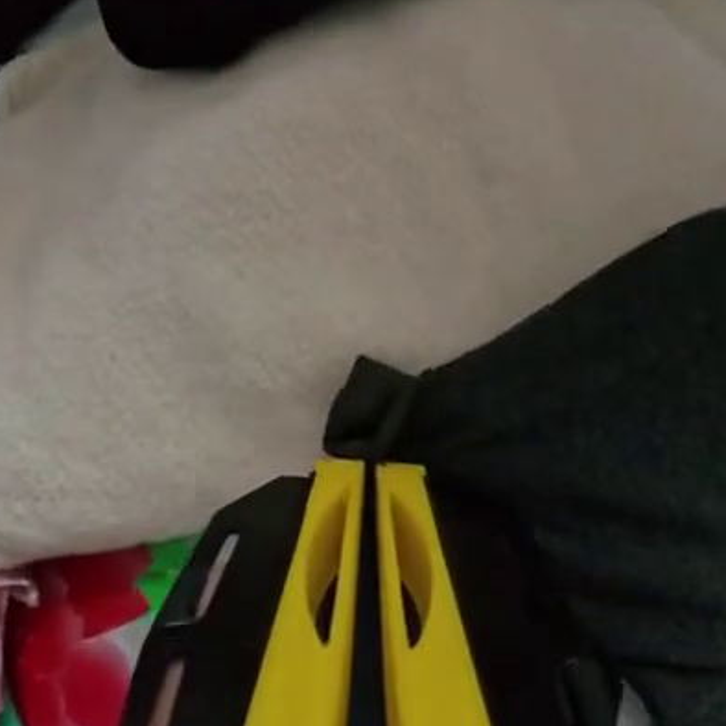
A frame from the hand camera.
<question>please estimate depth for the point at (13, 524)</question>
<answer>Estimated at 19.7 cm.</answer>
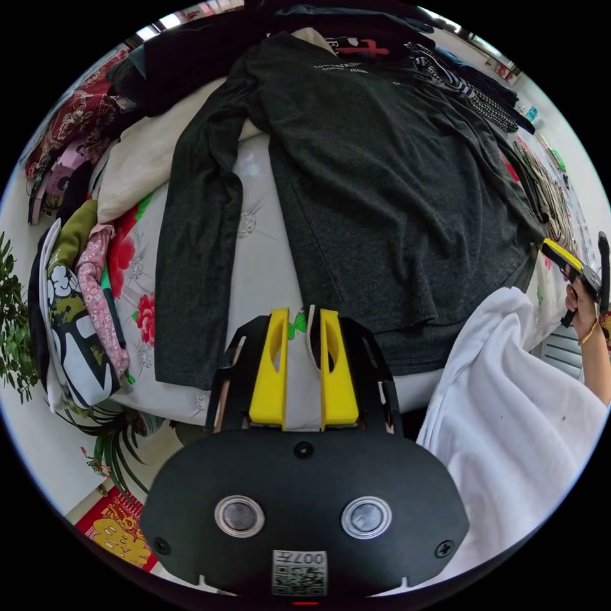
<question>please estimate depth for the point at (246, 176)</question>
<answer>Estimated at 19.9 cm.</answer>
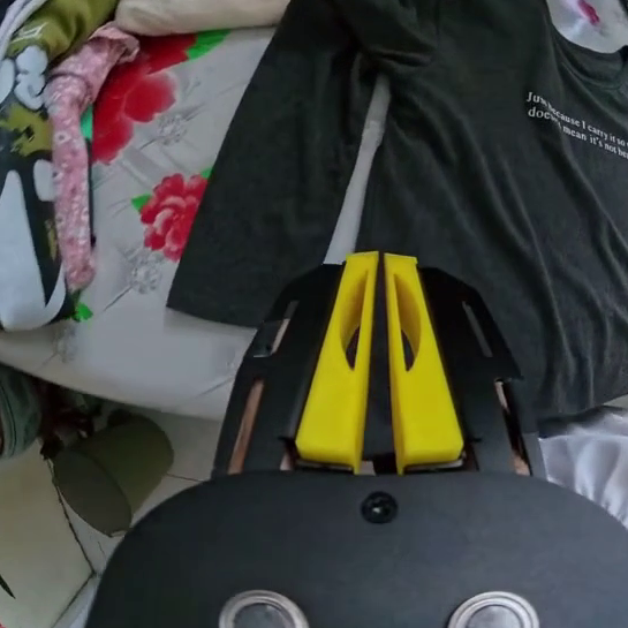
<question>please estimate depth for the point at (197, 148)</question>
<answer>Estimated at 29.6 cm.</answer>
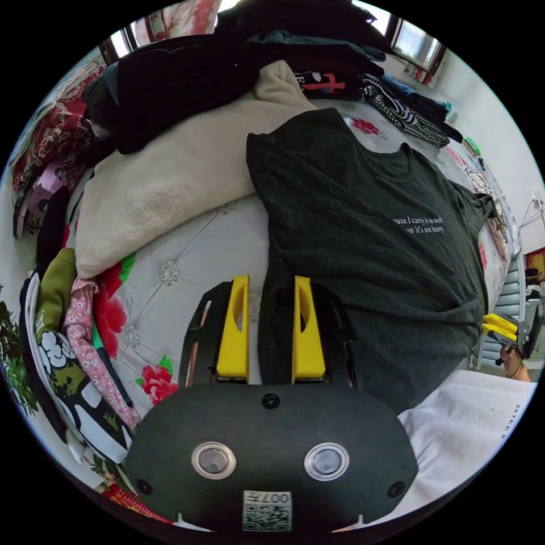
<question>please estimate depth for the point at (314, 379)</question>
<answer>Estimated at 6.1 cm.</answer>
